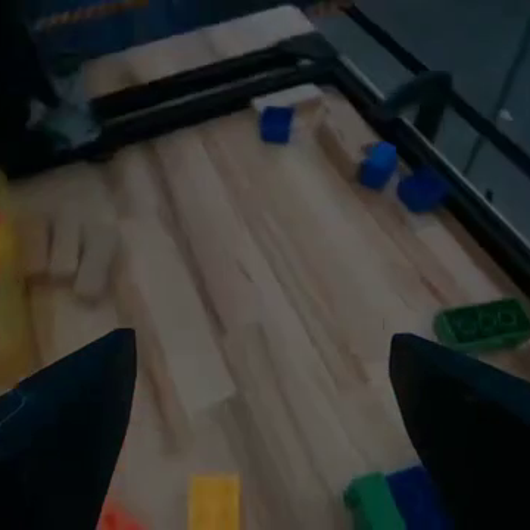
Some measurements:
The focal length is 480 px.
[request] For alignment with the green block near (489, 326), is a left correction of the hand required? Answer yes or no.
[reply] No.
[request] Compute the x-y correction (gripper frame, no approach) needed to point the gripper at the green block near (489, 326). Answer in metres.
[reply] right: 0.189 / down: 0.112
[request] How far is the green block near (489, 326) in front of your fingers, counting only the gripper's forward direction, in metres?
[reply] 0.226
